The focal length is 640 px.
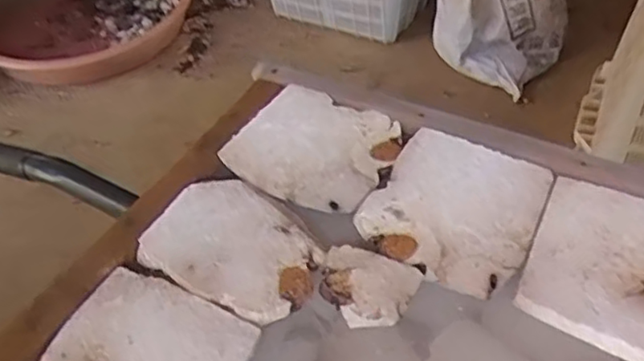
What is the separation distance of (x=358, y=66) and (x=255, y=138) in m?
0.982

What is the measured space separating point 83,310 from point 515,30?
113.2cm

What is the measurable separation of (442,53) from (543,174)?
98.7cm

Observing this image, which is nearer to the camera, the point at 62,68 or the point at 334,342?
the point at 334,342

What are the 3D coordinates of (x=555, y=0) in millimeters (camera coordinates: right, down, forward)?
(473, -366, 1310)

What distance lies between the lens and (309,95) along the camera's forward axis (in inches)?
19.92

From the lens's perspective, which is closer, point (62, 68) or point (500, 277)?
point (500, 277)

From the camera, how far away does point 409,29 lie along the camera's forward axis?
58.23 inches

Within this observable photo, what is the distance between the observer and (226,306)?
387mm

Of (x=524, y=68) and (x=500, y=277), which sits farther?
(x=524, y=68)

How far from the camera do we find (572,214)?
418 millimetres

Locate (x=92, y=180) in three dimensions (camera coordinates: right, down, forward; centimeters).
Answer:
(-24.1, 0.0, 67.0)

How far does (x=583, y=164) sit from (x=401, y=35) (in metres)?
1.075

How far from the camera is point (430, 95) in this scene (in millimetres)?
1316

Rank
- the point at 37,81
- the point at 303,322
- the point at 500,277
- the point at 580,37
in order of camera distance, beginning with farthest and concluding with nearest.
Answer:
the point at 580,37, the point at 37,81, the point at 303,322, the point at 500,277

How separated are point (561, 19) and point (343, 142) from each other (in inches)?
40.54

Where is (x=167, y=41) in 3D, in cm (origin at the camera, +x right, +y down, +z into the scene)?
(-36.3, -32.7, 150.1)

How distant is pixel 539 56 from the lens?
52.44 inches

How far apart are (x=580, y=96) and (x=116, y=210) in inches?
37.84

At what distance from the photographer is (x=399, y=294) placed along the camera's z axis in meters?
0.392

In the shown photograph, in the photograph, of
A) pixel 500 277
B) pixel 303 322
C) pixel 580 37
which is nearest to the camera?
pixel 500 277

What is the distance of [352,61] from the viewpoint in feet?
4.718

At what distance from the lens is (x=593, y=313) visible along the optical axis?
372 millimetres
